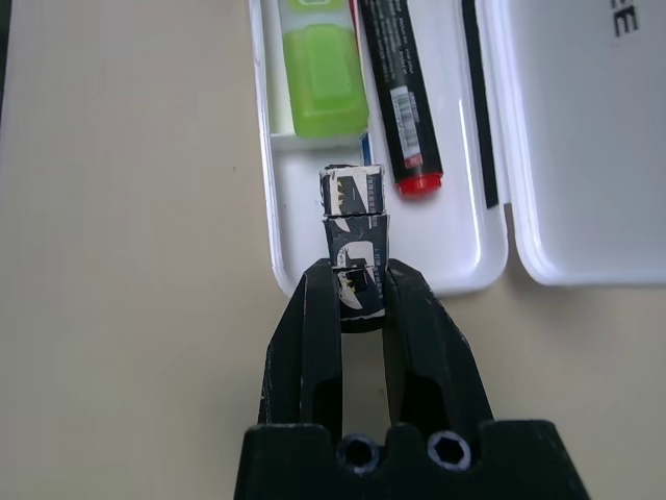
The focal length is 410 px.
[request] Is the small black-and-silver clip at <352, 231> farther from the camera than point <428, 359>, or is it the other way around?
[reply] The small black-and-silver clip at <352, 231>.
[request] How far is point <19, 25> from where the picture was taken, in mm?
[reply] 150 millimeters.
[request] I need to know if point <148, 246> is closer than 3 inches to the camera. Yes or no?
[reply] No.
